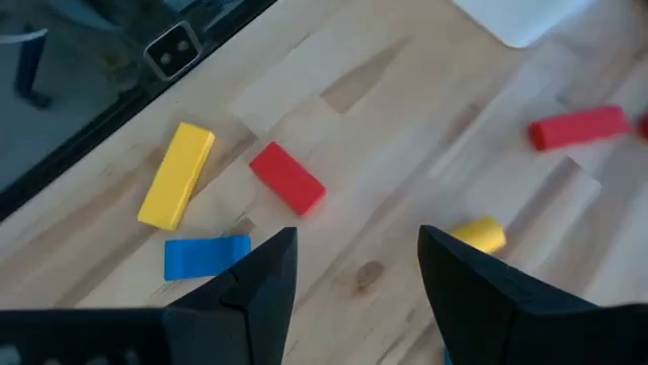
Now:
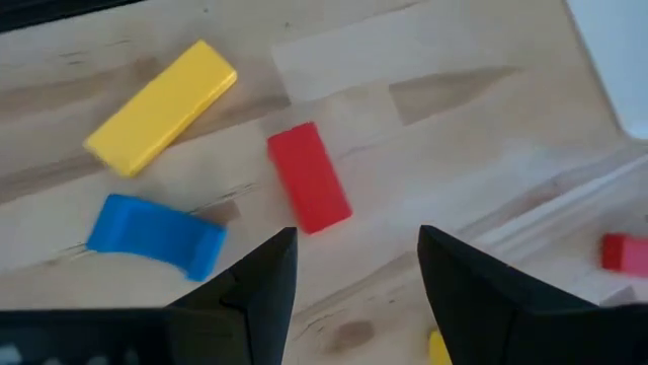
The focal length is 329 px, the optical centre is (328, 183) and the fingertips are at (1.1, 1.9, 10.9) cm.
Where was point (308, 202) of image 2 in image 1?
[293, 195]
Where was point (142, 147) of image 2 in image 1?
[173, 207]
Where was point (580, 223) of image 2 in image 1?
[506, 125]
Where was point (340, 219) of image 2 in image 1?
[319, 197]
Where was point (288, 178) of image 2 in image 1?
[273, 186]
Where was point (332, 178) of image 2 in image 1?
[302, 172]
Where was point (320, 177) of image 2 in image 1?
[293, 175]
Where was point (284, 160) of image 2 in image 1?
[265, 175]
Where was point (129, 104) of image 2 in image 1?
[154, 183]
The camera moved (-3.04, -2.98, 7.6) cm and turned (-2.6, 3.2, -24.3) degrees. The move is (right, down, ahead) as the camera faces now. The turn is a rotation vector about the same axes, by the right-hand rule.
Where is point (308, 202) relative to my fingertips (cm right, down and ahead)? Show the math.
Same point in image 1: (293, 195)
Lens distortion: small
With the camera's turn undone = (293, 195) rotated by (2.6, -3.2, 24.3) degrees = (276, 161)
Parallax in y = 161 - 202 = -41 px
Pixels from centre = 161 - 183 = -22 px
Depth = (focal length * move down - pixels from centre * move ahead) / parallax = (329 * (-2.98) - (-22) * 7.6) / (-41) = (-980.42 - (-167.2)) / (-41) = -813.22 / (-41) = 19.8 cm
Right of the camera = (x - centre x) * depth / focal length = (308 - 328) * 19.8 / 329 = -1.2 cm
Down from the camera = (y - centre y) * depth / focal length = (202 - 183) * 19.8 / 329 = 1.1 cm
Offset = (right, down, depth) - fingertips = (-1.2, 1.1, 19.8) - (1.1, 1.9, 10.9) = (-2.3, -0.8, 8.9) cm
Between the fingers? no
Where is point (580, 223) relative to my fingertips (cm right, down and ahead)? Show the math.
Same point in image 1: (506, 125)
Lens distortion: small
With the camera's turn undone = (506, 125) rotated by (2.6, -3.2, 24.3) degrees = (495, 185)
Parallax in x = 495 - 580 = -85 px
Pixels from centre = 495 - 328 = 167 px
Depth = (focal length * move right - pixels from centre * move ahead) / parallax = (329 * (-3.04) - 167 * 7.6) / (-85) = (-1000.16 - 1269.2) / (-85) = -2269.36 / (-85) = 26.7 cm
Right of the camera: about 20.7 cm
Down from the camera: about 3.3 cm
Offset = (right, down, depth) - fingertips = (20.7, 3.3, 26.7) - (1.1, 1.9, 10.9) = (19.6, 1.4, 15.8) cm
Between the fingers? no
